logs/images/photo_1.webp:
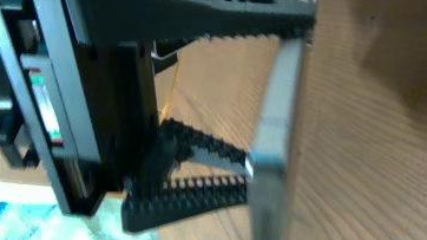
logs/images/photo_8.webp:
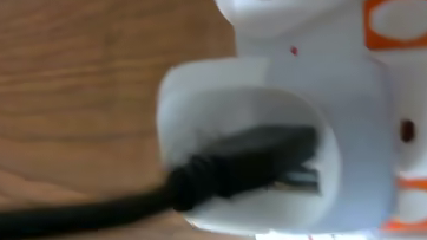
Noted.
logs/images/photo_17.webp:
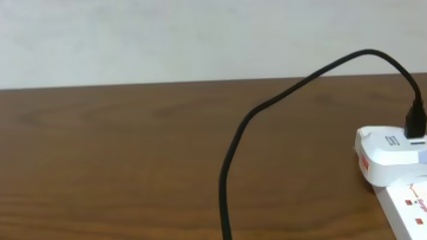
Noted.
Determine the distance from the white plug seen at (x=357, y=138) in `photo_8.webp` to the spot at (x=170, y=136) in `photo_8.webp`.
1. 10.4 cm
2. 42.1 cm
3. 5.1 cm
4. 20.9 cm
3
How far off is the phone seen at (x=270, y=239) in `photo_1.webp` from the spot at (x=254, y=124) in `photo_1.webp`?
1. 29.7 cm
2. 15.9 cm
1
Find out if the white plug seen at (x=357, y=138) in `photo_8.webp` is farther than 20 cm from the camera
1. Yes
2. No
2
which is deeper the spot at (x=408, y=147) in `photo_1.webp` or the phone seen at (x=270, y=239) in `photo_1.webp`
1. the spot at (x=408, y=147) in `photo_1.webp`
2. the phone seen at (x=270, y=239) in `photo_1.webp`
1
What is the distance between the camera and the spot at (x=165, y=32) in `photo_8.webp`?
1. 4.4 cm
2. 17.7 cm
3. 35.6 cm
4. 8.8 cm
2
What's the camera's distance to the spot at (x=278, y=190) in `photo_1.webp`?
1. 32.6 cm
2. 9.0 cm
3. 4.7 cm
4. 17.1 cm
2
